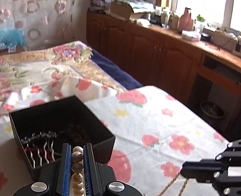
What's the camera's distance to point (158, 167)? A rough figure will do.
31 centimeters

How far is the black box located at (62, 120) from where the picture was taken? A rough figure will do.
34 centimeters

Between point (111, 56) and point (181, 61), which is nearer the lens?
point (181, 61)

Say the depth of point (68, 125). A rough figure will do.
33 centimeters

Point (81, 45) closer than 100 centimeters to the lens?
no

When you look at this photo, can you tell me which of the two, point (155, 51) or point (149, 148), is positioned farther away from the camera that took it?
point (155, 51)

